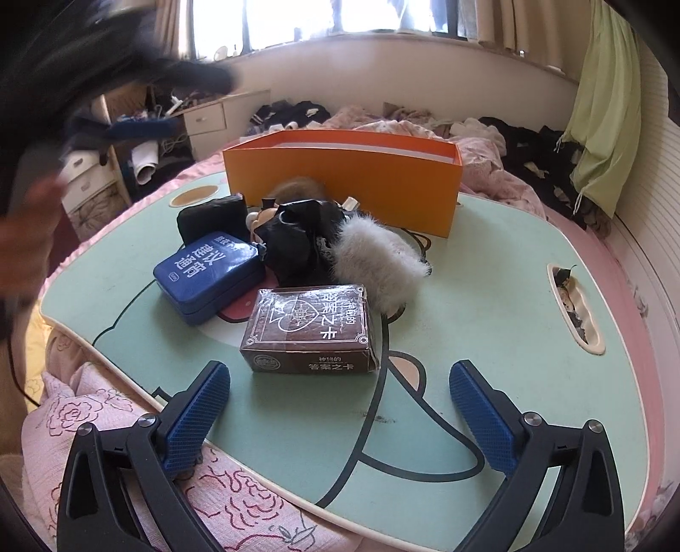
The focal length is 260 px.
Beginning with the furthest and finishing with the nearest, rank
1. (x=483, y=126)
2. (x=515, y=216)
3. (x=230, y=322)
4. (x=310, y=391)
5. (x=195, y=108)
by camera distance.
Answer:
(x=195, y=108), (x=483, y=126), (x=515, y=216), (x=230, y=322), (x=310, y=391)

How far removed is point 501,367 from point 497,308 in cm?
4.6

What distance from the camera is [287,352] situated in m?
0.10

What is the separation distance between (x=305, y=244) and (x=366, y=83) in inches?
53.87

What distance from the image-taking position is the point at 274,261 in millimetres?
141

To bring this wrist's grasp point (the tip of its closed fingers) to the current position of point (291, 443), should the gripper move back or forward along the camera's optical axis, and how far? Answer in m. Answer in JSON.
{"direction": "back", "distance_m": 0.037}

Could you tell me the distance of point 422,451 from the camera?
8.9 cm

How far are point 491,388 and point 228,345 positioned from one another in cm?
12.5

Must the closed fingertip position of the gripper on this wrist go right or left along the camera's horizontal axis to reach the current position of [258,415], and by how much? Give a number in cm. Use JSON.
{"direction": "left", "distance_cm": 3.7}

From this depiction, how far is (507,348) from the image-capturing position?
124mm

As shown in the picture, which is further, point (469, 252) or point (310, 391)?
point (469, 252)

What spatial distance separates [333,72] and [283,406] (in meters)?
1.53

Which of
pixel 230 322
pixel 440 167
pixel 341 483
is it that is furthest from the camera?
pixel 440 167

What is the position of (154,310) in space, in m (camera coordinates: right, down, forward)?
(-0.129, 0.015, 0.147)

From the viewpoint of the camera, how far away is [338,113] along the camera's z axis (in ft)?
3.51

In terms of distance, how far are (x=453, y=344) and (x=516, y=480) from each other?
9.4cm

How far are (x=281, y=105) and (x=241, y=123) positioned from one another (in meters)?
0.24

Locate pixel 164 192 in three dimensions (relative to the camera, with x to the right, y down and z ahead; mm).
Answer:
(-697, -382, 814)

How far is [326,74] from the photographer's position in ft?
3.48

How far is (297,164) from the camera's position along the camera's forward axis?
20.9 centimetres

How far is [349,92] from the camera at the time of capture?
1096 mm

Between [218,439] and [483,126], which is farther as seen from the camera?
[483,126]

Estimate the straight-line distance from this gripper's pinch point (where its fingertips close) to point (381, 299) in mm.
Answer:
39

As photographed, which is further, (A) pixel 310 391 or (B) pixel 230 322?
(B) pixel 230 322

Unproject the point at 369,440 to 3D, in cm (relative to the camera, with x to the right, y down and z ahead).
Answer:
(1.1, 6.2, 9.4)

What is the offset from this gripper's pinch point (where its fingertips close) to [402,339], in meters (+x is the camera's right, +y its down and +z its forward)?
(0.031, -0.010, 0.004)

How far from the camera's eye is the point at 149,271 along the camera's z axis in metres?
0.18
